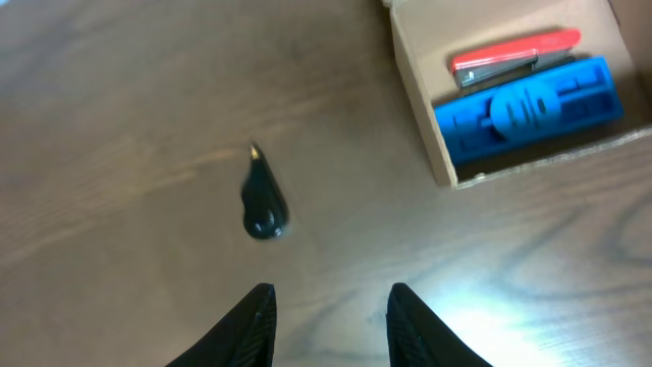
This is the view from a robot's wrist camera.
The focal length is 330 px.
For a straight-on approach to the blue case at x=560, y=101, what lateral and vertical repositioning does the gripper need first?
7.5 inches right, then 0.6 inches up

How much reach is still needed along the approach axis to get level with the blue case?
7.9 inches

